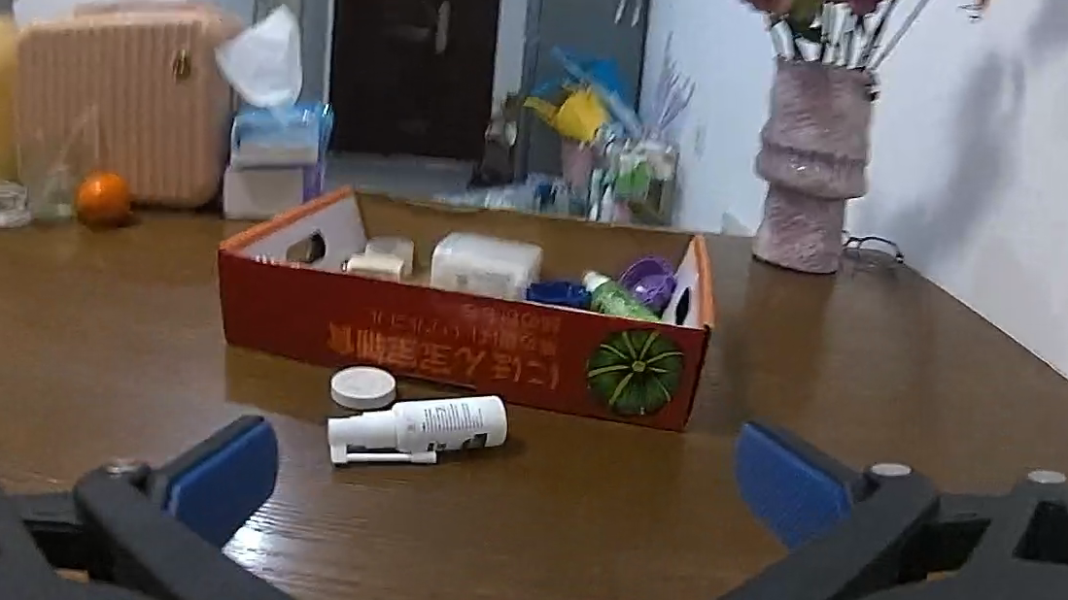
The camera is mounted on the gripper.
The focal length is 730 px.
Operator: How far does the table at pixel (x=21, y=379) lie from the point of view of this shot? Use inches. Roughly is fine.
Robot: 16 in
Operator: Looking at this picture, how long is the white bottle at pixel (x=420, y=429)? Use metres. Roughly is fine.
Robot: 0.10 m
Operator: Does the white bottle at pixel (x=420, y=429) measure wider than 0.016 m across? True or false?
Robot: True
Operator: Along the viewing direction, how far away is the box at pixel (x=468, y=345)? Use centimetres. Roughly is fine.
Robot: 44 cm
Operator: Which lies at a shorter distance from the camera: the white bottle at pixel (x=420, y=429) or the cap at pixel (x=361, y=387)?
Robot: The white bottle
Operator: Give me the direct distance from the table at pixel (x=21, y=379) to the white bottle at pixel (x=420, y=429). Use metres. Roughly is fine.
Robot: 0.28 m
